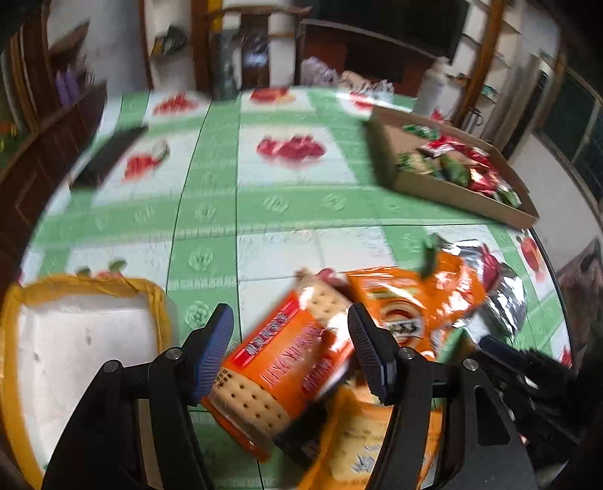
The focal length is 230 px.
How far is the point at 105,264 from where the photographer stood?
16.9 centimetres

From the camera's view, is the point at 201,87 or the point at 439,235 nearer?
the point at 439,235

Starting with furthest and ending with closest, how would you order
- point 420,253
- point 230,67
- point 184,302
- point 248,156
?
point 230,67 → point 248,156 → point 420,253 → point 184,302

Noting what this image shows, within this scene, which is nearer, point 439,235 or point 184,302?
point 184,302

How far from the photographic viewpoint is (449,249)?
0.584 ft

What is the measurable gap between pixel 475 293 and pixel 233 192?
24.8cm

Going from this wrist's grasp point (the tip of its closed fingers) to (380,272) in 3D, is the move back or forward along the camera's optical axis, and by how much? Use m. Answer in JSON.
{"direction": "forward", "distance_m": 0.030}

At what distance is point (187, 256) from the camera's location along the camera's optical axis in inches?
7.19

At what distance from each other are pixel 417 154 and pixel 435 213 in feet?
0.31

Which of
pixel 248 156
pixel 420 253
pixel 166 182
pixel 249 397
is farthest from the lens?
pixel 248 156

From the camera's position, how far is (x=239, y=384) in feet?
0.38

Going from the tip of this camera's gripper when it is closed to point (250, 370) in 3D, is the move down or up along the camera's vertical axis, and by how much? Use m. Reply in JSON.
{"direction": "down", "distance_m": 0.037}

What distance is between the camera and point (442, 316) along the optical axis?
0.471 ft

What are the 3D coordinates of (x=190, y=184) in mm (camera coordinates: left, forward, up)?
(110, 233, 70)

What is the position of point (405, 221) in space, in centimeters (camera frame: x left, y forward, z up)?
(-12.4, 22.8, 2.8)

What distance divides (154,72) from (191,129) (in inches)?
43.84

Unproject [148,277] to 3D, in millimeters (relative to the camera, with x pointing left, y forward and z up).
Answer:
(118, 168, -25)

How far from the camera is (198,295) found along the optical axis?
165mm

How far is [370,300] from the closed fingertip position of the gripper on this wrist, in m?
0.06

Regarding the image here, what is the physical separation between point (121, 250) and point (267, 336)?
0.531 feet

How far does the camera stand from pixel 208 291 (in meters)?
0.17

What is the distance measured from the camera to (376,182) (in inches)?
10.24

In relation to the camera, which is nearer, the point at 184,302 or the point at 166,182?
the point at 184,302

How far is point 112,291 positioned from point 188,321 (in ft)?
0.20

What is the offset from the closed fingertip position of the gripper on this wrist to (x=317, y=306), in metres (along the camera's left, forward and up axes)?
(-0.018, 0.016, -0.003)

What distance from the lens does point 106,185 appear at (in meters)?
0.23

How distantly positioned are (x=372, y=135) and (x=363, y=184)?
14.0 cm
